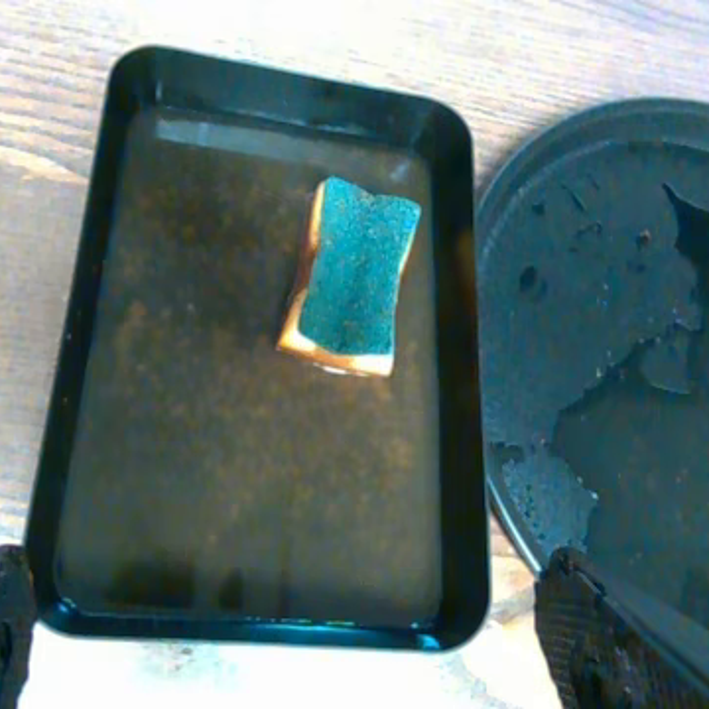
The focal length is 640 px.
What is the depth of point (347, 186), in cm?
32.2
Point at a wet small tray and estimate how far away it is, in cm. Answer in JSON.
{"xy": [262, 513], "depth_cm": 29.1}
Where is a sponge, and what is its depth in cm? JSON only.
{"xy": [363, 225], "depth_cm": 31.9}
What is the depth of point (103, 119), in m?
0.298
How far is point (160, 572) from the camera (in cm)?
27.4
